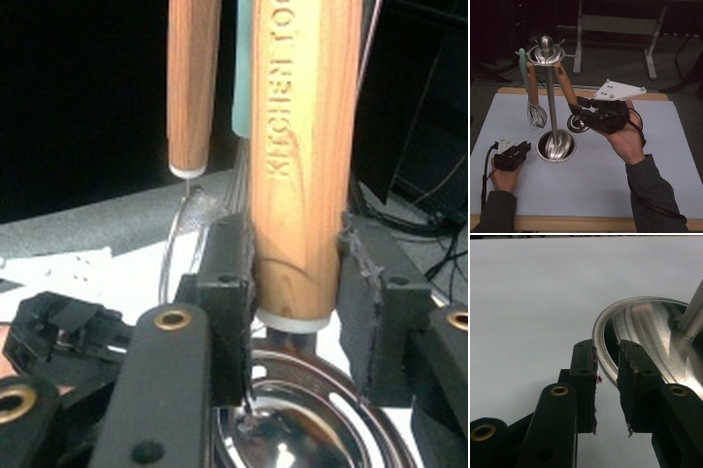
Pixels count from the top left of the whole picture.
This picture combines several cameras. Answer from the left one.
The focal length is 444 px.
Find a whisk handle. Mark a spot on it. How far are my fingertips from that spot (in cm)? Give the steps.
Where the fingertips would meet: pixel (284, 257), depth ~ 11.2 cm
Whisk handle: pixel (190, 80), depth ~ 15.6 cm
Ahead = object depth - fingertip depth = 15.6 - 11.2 = 4.4 cm
Right of the fingertips ~ -3.0 cm
Down from the fingertips ~ -6.0 cm
Straight-line distance = sqrt(ahead**2 + right**2 + down**2) = sqrt(4.4**2 + (-3.0)**2 + (-6.0)**2) = 8.0 cm
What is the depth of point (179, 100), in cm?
15.9
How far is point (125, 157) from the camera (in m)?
1.500
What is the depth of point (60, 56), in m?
1.221
